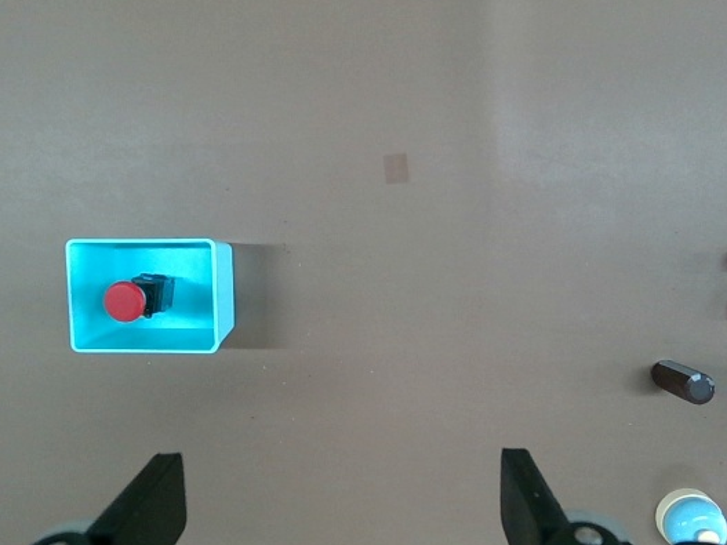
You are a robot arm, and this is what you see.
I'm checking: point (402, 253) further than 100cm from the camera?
No
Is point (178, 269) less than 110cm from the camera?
Yes
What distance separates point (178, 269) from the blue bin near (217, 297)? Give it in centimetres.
Somewhere around 9cm.
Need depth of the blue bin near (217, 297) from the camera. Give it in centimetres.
I'd estimate 51cm.
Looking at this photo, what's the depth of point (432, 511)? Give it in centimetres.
I'd say 58cm.
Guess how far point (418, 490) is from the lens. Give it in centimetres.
The depth is 58cm.
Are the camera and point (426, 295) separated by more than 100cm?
No
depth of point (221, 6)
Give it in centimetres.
Maybe 54cm.
